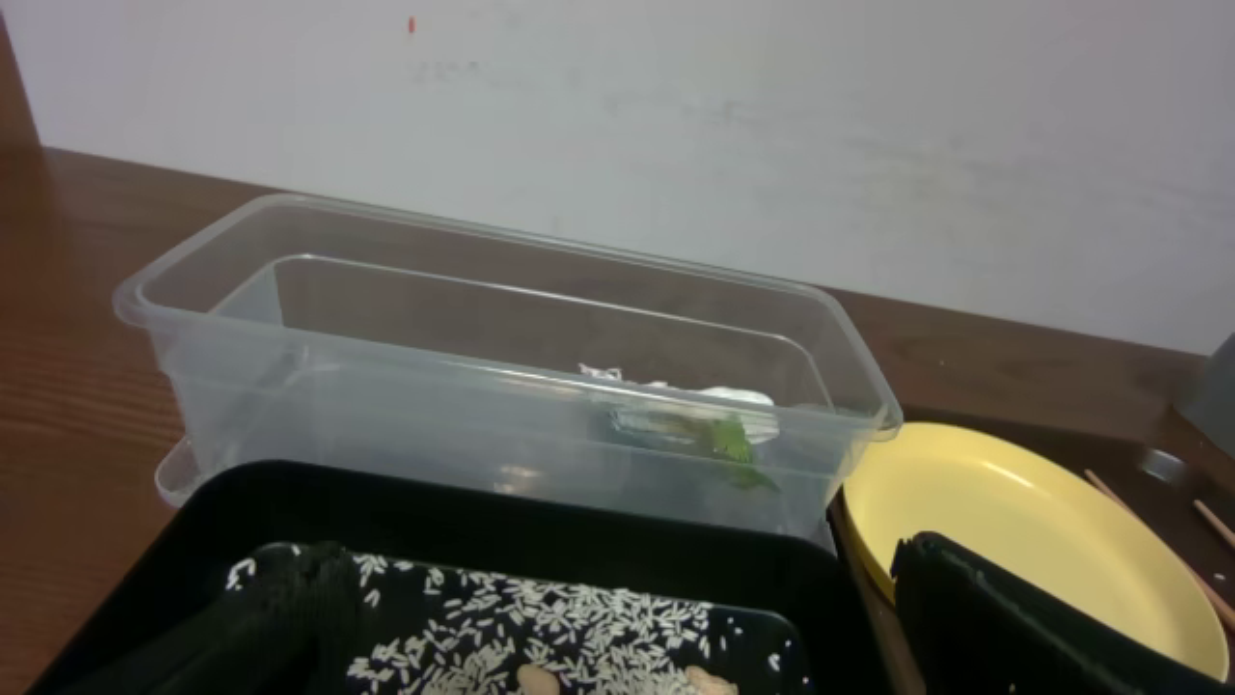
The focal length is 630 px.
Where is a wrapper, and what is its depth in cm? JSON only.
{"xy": [705, 425], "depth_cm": 25.0}
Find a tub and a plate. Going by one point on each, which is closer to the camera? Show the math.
Tub: pixel (504, 367), depth ≈ 23.9 cm
Plate: pixel (1023, 504), depth ≈ 37.8 cm
Comparison: 23.9 < 37.8
Closer: tub
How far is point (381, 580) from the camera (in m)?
0.262
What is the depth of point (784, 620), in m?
0.278
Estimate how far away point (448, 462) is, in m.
0.264
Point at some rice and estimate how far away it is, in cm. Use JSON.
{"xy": [529, 591], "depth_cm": 27.0}
